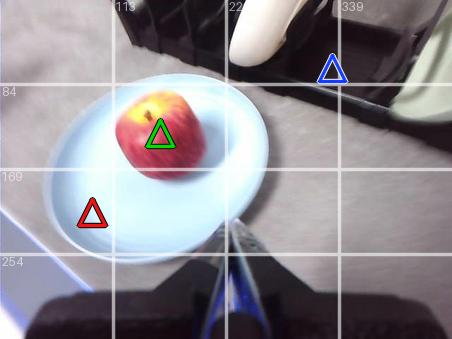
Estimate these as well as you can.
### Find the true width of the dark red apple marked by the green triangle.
about 64 millimetres

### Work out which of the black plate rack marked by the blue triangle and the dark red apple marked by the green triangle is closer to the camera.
the dark red apple

